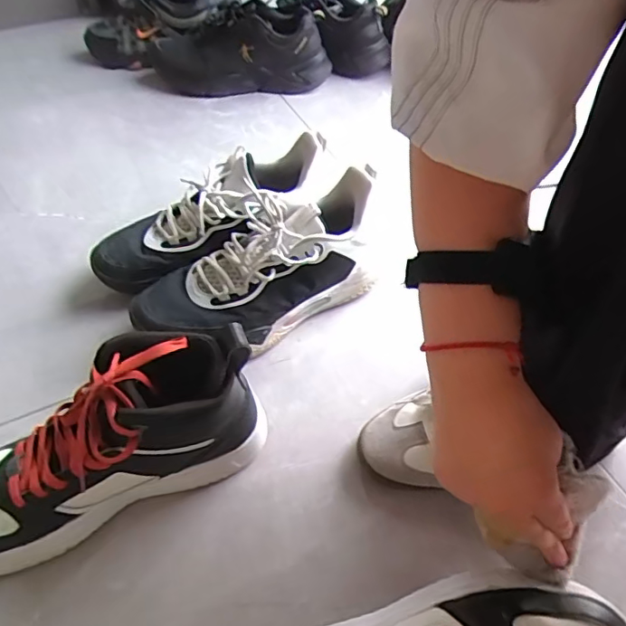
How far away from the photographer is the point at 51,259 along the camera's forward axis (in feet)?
2.319

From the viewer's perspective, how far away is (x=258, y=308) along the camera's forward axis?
0.576m

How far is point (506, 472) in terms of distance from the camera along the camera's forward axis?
33.6cm

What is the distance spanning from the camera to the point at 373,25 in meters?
0.949

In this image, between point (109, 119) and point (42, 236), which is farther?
point (109, 119)

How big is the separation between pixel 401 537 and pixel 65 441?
29.6 cm

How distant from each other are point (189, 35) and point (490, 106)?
0.847 m

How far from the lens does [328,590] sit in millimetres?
448

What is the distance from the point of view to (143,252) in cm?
61.9

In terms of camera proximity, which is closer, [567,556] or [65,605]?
[567,556]

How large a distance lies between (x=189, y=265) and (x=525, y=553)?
0.430 metres

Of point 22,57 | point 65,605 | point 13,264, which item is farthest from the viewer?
point 22,57

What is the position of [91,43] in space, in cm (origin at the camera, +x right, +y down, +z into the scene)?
(-42.2, -51.4, 102.8)

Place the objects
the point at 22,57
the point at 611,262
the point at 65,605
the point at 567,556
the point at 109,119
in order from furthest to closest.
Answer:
the point at 22,57 > the point at 109,119 > the point at 65,605 > the point at 567,556 > the point at 611,262

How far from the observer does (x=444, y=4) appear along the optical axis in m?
0.286

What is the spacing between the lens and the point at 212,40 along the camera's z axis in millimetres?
948

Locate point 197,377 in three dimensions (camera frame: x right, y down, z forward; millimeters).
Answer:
(-91, 51, 423)

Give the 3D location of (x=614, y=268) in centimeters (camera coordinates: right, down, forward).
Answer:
(16.9, -2.5, 30.3)

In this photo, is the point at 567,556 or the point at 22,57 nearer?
the point at 567,556

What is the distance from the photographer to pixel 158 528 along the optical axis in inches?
19.14

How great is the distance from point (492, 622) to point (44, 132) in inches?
36.11

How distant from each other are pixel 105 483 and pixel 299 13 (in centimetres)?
83.0

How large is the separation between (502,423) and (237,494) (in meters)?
0.273
